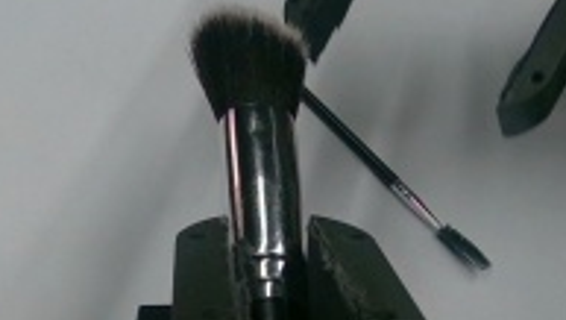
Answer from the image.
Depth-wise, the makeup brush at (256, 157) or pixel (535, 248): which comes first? The makeup brush at (256, 157)
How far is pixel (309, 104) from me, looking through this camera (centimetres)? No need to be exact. About 34 cm
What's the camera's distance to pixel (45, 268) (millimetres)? About 251 mm
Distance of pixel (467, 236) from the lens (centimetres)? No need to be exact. About 29 cm
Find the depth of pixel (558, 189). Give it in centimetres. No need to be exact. About 32 cm
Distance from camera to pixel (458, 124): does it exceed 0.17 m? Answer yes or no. Yes
